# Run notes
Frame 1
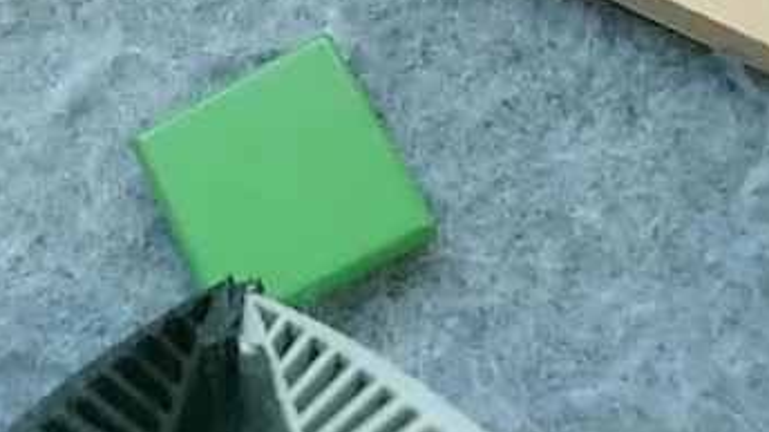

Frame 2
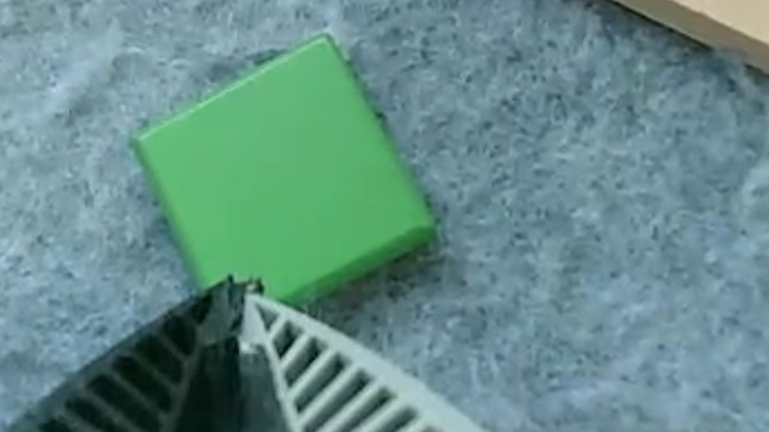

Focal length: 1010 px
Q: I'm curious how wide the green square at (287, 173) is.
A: 3.6 cm
